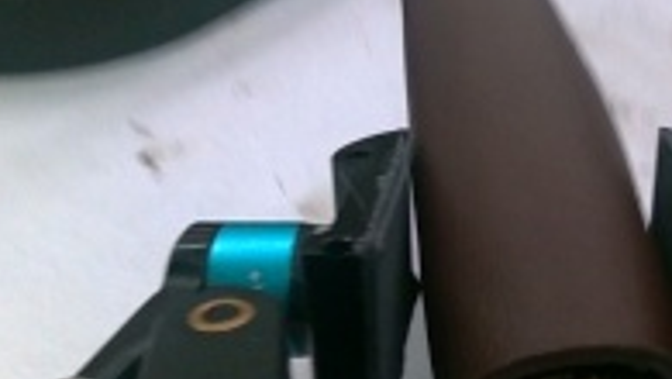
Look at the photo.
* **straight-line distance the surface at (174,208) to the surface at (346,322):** 13.9 cm
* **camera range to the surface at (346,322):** 7.9 cm
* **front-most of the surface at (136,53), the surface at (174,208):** the surface at (174,208)
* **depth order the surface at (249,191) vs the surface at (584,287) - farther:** the surface at (249,191)
